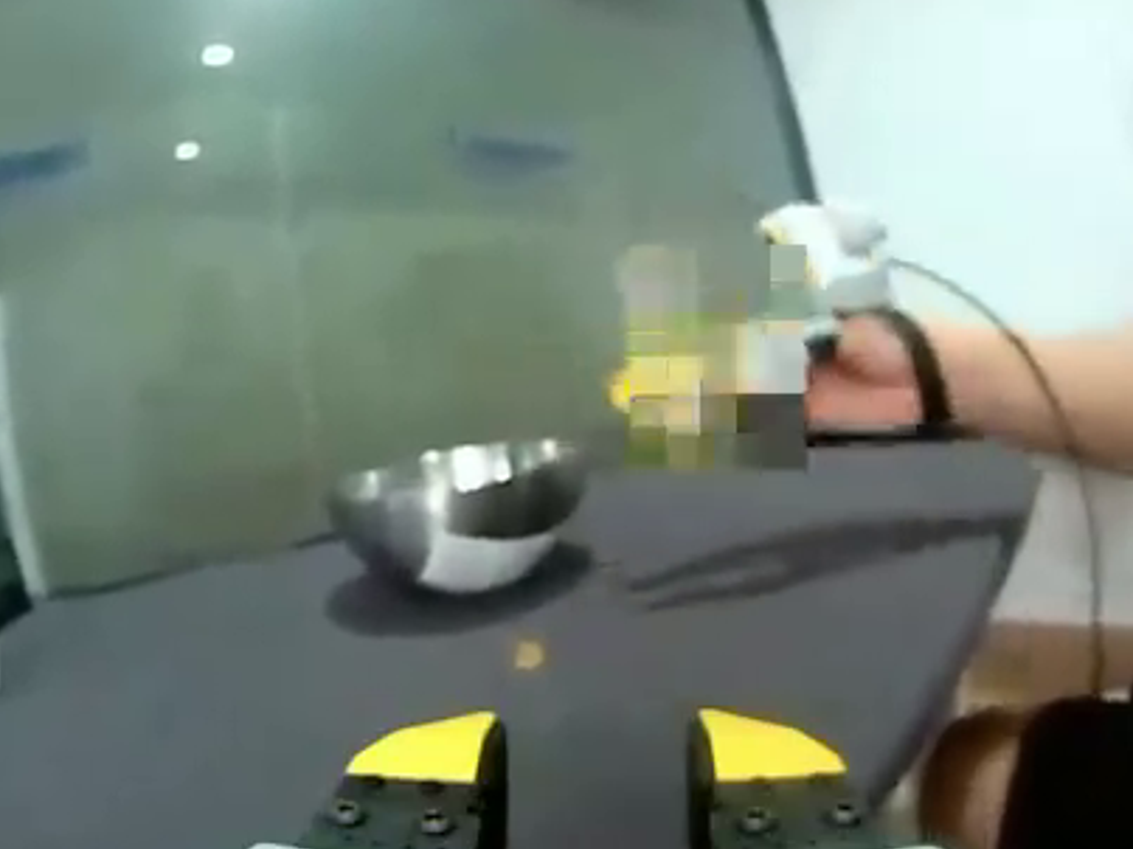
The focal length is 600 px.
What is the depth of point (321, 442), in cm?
73.8
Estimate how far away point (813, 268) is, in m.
0.326
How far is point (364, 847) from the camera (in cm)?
6.2
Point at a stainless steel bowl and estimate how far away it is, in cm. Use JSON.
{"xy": [456, 521], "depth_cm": 35.1}
